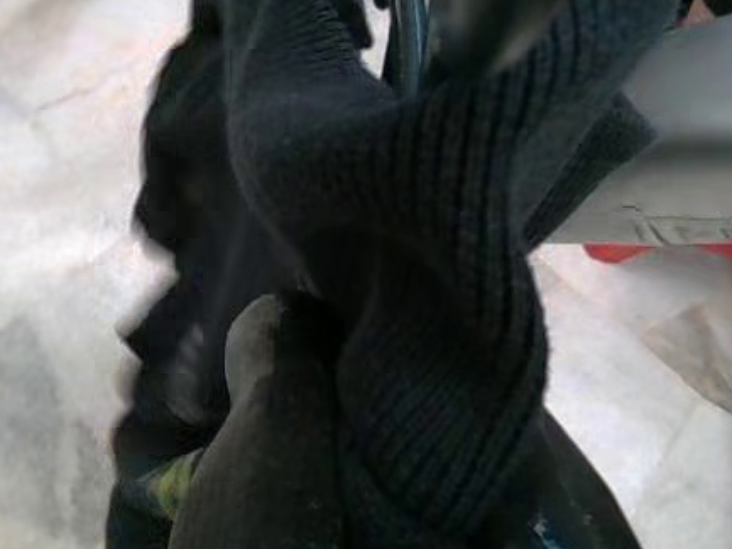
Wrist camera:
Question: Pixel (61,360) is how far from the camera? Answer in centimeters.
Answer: 71.5

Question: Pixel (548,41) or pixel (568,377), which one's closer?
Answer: pixel (548,41)

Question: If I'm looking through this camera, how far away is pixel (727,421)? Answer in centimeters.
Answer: 93.9

